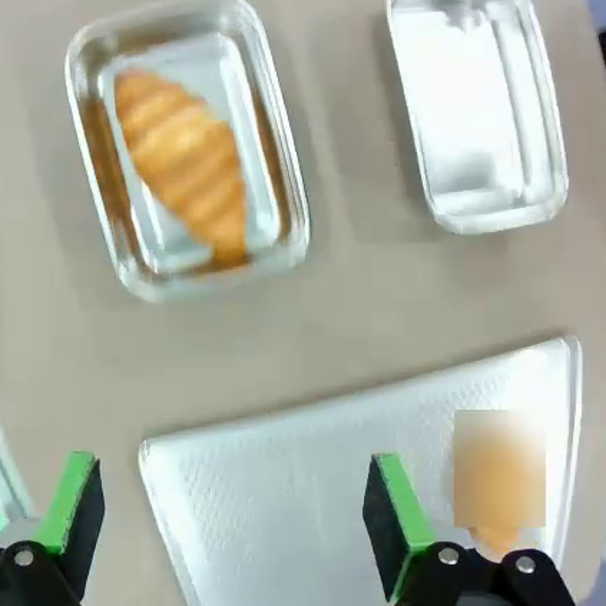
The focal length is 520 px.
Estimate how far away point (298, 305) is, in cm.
39.2
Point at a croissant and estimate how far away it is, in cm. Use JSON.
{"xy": [181, 146], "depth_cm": 31.3}
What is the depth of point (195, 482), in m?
0.420
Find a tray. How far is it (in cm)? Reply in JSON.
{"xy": [207, 46], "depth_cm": 33.5}
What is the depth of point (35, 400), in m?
0.396
